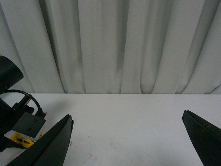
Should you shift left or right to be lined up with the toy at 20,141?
Left.
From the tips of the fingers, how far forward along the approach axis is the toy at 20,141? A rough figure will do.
16 centimeters.
